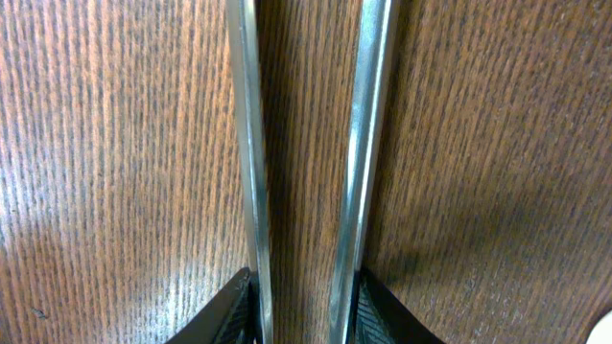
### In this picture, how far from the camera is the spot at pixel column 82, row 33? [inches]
3.0

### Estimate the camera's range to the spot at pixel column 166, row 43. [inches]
3.0

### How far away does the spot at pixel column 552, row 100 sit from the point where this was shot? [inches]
3.1

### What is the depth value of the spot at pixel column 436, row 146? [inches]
3.3

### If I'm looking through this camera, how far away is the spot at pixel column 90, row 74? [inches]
3.1

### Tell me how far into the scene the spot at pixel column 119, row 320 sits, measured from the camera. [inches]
4.1

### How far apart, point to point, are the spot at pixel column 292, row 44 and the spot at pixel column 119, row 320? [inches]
4.1

